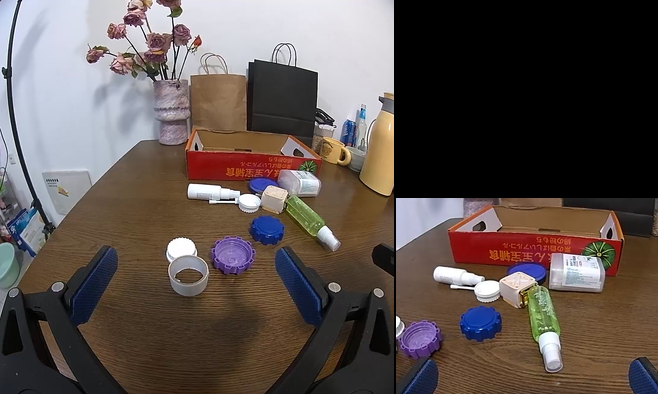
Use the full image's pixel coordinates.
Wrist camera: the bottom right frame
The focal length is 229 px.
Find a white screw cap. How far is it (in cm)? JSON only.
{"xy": [486, 290], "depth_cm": 33.3}
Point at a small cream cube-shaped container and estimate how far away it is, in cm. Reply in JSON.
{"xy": [518, 289], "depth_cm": 30.5}
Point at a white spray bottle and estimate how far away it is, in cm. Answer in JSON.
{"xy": [457, 275], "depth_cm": 36.1}
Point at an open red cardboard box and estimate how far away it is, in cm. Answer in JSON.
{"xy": [534, 254], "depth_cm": 40.0}
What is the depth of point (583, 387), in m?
0.211
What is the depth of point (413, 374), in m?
0.084
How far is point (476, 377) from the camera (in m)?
0.223
